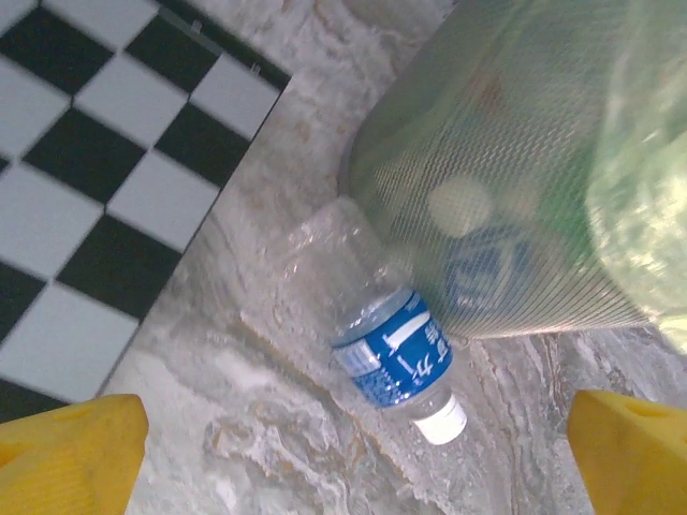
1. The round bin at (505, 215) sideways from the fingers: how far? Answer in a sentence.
Seen from the wrist camera, the round bin at (505, 215) is offset from the fingertips by 6.9 centimeters right.
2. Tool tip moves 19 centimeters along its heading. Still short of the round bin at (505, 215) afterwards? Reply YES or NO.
NO
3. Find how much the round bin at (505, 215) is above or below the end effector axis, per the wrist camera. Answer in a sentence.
In the gripper frame, the vertical correction needed to align with the round bin at (505, 215) is 0.7 centimeters up.
